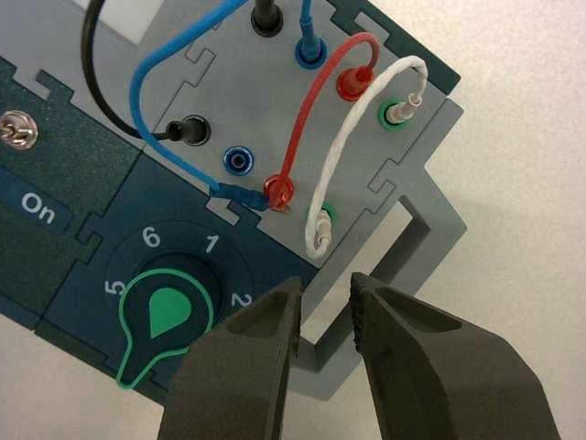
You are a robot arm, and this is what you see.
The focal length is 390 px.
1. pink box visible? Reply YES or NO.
NO
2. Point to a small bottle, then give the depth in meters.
I don't see any small bottle in this image.
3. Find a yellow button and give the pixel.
No yellow button in view, so I can't say.
